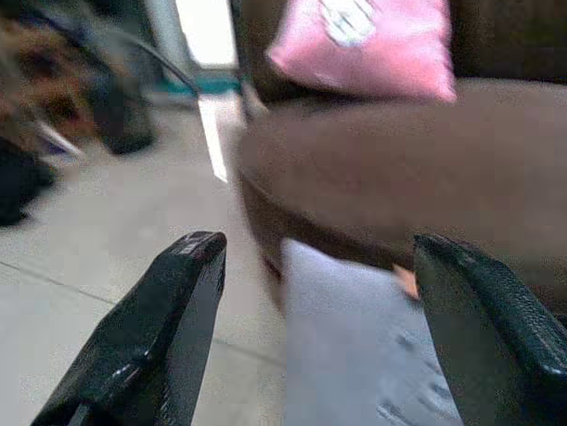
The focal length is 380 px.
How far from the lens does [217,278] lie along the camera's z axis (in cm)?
9.4

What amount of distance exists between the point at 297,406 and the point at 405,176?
26.5 centimetres

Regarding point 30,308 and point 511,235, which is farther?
point 30,308

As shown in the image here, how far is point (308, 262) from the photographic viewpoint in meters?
0.41

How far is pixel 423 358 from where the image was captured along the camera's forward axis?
0.31 m

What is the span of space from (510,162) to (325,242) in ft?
0.72

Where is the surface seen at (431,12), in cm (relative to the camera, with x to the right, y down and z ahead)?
(21.4, -29.0, 53.7)

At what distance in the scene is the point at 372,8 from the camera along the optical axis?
19.69 inches

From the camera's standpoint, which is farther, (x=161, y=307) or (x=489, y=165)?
(x=489, y=165)

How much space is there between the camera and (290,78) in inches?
21.67

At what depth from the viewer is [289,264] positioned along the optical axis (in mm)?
434

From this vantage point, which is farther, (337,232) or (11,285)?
(11,285)

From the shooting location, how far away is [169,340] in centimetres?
6.2

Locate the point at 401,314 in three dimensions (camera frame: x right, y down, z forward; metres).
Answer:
(0.105, 0.090, 0.335)

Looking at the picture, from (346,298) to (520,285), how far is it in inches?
12.06

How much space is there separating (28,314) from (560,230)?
0.99 metres

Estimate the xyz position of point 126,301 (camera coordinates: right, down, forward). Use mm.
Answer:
(-28, 16, 69)

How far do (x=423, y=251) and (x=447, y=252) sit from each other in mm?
13

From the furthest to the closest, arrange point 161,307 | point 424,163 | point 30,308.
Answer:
point 30,308 > point 424,163 > point 161,307

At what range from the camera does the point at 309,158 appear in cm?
48.1

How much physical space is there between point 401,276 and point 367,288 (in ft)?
0.11

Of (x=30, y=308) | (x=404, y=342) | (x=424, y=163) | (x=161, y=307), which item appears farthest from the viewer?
(x=30, y=308)

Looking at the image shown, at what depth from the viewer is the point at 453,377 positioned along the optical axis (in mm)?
80
